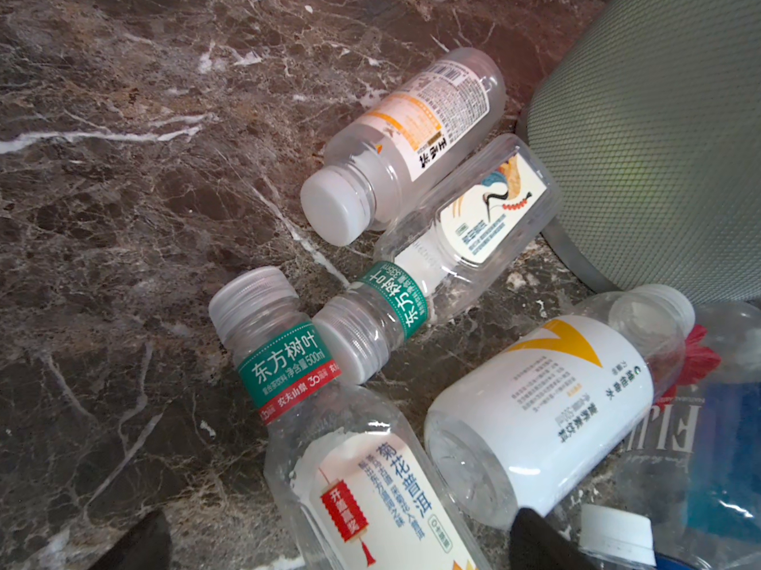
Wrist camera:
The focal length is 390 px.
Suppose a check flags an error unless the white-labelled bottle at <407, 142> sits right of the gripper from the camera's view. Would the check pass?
Yes.

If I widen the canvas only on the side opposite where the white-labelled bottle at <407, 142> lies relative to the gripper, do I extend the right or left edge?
Left.

